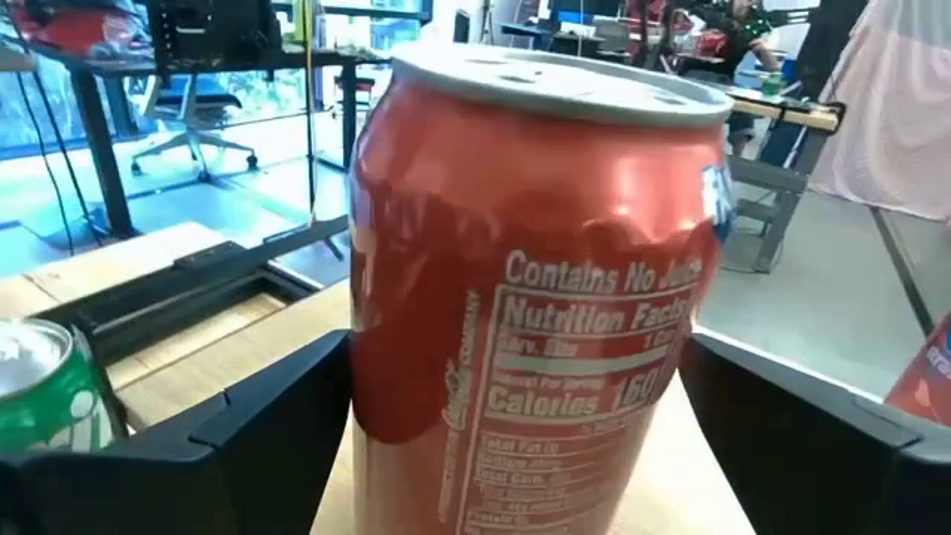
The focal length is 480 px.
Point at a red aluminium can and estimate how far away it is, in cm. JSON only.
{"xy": [543, 207], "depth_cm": 6.2}
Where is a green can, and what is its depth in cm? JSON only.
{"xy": [54, 413], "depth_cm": 19.3}
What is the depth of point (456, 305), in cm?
6.8
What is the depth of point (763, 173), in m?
2.51
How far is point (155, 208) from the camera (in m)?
2.32
